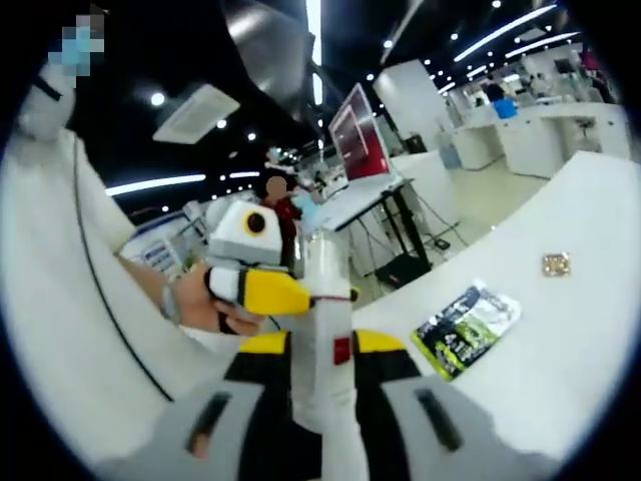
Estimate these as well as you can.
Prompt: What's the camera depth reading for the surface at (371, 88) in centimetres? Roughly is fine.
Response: 423 cm.

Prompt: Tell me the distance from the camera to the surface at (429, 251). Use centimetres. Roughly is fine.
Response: 171 cm.

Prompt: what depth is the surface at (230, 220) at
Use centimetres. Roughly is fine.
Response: 20 cm.

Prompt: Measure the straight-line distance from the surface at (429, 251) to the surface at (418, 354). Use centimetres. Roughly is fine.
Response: 168 cm.

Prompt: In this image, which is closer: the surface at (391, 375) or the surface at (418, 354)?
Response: The surface at (391, 375).

